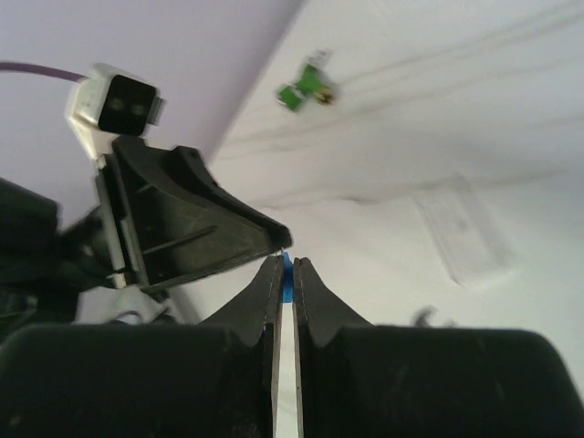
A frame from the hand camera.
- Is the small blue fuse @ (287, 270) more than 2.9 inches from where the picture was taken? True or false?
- True
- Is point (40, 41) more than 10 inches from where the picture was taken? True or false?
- True
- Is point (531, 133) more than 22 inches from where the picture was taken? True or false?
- False
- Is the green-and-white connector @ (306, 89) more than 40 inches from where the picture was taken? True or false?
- False
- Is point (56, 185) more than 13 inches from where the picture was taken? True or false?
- True
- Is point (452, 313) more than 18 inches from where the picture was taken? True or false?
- False
